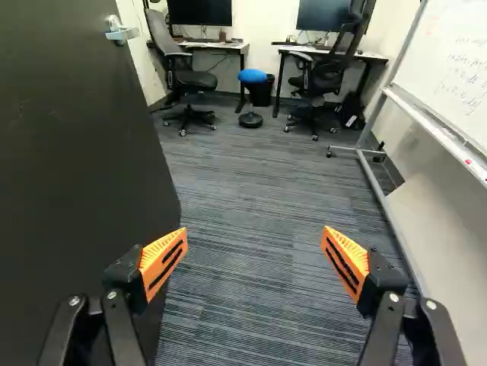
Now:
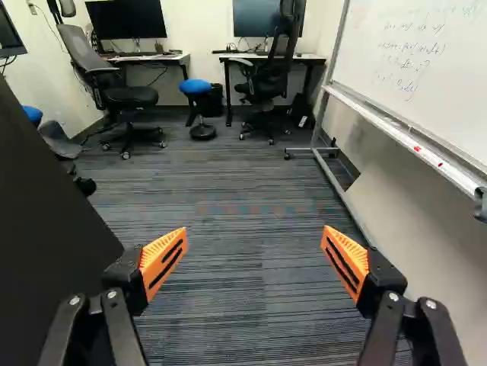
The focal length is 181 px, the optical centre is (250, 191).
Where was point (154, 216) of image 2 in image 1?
[204, 188]
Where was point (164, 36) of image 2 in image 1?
[230, 24]
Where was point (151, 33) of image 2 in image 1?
[219, 21]
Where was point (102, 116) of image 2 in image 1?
[164, 95]
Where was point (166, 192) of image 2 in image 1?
[214, 169]
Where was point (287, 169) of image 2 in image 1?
[328, 166]
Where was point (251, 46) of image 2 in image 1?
[311, 40]
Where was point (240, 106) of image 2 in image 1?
[290, 99]
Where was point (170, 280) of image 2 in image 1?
[214, 241]
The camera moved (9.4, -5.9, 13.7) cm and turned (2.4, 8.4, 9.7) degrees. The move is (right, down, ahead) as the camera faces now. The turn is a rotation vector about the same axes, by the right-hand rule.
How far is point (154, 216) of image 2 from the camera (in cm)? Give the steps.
In image 1: (204, 188)
Lens distortion: small
With the camera's turn undone = (204, 188) rotated by (-2.4, -8.4, -9.7) degrees = (175, 206)
Shift in x = 175 − 154 = 21 px
Pixels from centre = 175 − 250 = -75 px
Depth = (focal length × move right − pixels from centre × move ahead) / shift = (181 × 9.4 − (-75) × 13.7) / 21 = (1701.4 − (-1027.5)) / 21 = 2728.9 / 21 = 129.9 cm
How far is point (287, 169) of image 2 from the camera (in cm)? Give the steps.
In image 1: (328, 166)
Lens distortion: small
With the camera's turn undone = (328, 166) rotated by (-2.4, -8.4, -9.7) degrees = (294, 165)
Shift in x = 294 − 287 = 7 px, too small to triangulate
Depth by eye ≈ 171.7 cm
